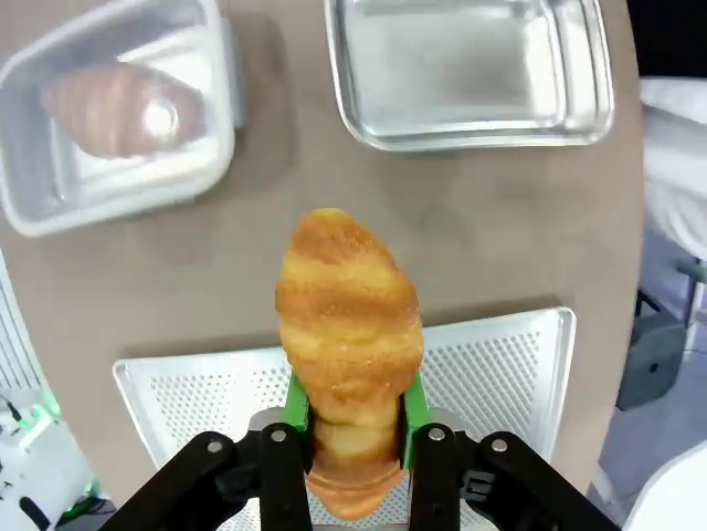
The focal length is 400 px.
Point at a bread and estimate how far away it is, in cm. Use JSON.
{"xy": [347, 304], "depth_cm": 11.4}
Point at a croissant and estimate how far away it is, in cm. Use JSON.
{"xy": [122, 110], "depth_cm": 21.7}
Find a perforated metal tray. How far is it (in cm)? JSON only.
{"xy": [497, 371], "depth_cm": 33.0}
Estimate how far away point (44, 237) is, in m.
0.278
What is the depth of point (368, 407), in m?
0.114
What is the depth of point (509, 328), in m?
0.316
